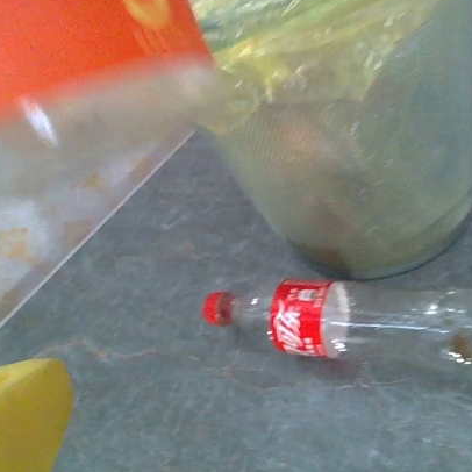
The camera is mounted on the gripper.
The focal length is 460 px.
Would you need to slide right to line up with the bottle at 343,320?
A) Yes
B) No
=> A
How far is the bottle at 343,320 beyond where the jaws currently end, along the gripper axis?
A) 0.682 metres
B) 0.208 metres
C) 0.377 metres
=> B
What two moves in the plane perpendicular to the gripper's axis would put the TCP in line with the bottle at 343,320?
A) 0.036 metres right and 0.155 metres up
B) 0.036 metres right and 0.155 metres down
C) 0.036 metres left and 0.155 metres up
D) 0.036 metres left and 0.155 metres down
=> B
